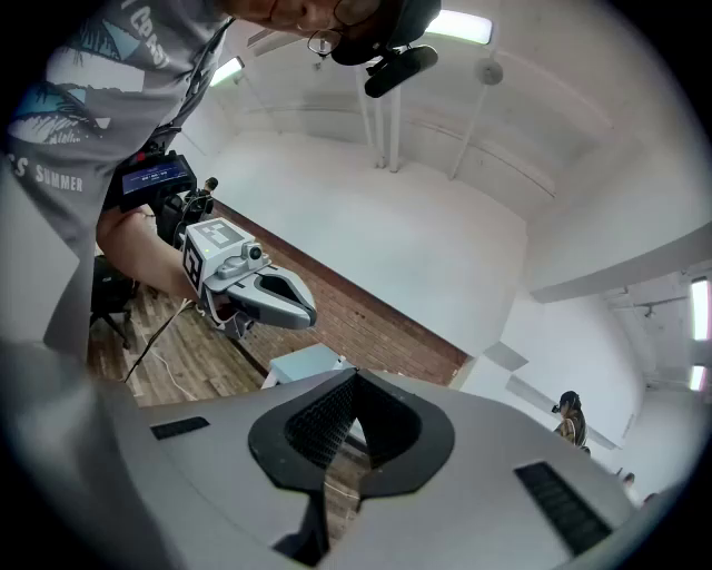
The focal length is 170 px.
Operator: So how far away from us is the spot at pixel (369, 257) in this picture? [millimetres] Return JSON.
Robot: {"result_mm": 1519}
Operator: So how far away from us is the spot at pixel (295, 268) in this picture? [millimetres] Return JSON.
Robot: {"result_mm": 1764}
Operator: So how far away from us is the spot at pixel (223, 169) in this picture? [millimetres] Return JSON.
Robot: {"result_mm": 2214}
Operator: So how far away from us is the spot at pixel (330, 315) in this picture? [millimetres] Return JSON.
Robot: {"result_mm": 1623}
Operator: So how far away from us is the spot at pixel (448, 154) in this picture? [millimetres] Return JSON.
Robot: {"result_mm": 1331}
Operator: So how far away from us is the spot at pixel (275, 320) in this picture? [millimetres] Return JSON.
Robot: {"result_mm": 192}
